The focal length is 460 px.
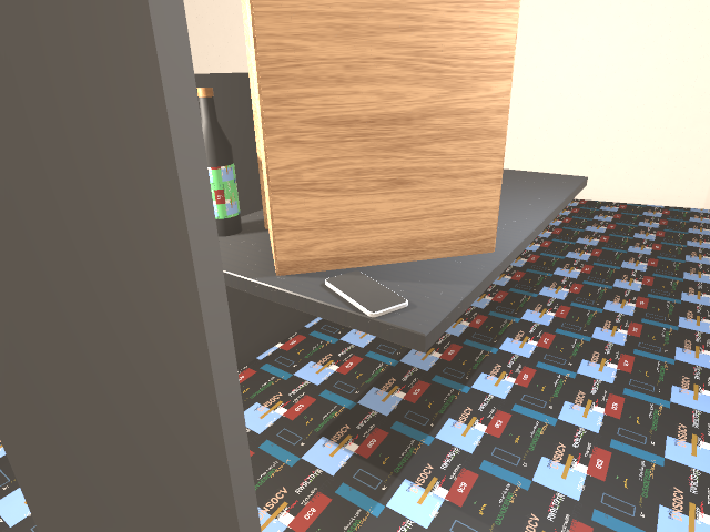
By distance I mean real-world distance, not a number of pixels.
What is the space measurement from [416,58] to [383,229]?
0.920ft

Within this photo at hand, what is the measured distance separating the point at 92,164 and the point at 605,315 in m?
1.962

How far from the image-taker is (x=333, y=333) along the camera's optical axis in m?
1.770

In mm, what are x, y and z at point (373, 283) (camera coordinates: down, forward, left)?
(28, 747, -30)

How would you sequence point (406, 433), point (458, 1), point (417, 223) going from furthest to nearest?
1. point (406, 433)
2. point (417, 223)
3. point (458, 1)

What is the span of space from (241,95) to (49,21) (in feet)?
3.716

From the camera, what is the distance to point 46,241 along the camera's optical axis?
1.262 feet

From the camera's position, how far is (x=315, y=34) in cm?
67.2

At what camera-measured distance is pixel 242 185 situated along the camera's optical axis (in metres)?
1.411

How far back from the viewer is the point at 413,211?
2.664 feet

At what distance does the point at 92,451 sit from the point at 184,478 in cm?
19.6

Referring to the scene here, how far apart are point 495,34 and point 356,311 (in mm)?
488

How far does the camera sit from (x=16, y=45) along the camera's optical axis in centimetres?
30.3

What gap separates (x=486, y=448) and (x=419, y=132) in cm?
87.2

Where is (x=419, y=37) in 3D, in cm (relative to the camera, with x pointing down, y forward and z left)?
(-35.0, 70.5, -9.9)

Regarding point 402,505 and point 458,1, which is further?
point 402,505

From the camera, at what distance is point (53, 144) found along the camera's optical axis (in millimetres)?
319

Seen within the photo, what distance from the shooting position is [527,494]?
42.66 inches

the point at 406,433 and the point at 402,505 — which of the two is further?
the point at 406,433

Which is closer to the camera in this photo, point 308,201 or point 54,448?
point 54,448

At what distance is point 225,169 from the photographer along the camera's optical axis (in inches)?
37.59

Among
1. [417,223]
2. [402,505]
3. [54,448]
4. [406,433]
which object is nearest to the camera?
[54,448]

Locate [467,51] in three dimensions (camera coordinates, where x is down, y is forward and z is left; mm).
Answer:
(-339, 729, -178)
